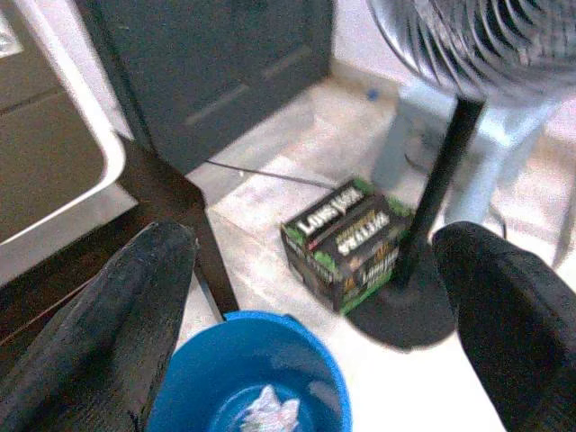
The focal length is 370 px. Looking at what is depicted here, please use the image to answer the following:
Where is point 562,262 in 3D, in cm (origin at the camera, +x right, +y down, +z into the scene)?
(63.6, 10.7, 83.5)

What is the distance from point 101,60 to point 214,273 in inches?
21.67

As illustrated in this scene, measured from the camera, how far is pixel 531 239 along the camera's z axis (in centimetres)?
88.3

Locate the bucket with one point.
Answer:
(243, 377)

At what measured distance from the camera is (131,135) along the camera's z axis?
906mm

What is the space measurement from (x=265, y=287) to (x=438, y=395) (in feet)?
1.356

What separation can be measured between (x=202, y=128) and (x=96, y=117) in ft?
2.547

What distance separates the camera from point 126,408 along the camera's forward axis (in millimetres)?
65

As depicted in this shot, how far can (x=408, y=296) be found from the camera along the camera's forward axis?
79.8cm

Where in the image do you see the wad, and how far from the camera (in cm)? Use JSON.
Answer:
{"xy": [269, 412], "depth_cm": 66.5}

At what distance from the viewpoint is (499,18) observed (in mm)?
299

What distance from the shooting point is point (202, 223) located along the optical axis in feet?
1.555

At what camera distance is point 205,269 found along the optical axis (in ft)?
1.793

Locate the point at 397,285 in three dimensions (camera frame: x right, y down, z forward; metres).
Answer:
(0.244, 0.155, 0.804)

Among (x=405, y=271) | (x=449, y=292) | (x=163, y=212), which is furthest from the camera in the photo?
(x=405, y=271)

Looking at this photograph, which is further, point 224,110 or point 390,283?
point 224,110

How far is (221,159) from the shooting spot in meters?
1.142

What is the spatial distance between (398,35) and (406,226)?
458 millimetres

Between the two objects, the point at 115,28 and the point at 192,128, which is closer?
the point at 115,28
